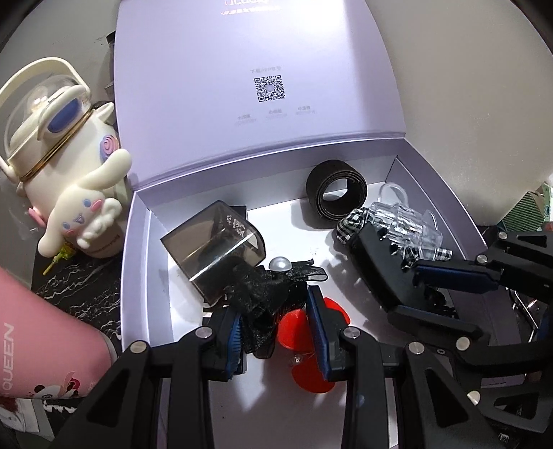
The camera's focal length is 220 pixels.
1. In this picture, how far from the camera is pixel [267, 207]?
185 mm
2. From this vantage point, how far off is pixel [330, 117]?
143 mm
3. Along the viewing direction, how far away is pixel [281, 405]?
103 mm
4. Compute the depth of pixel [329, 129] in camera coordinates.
145 mm
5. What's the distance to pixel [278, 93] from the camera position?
132 mm
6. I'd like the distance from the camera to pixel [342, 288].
145 mm
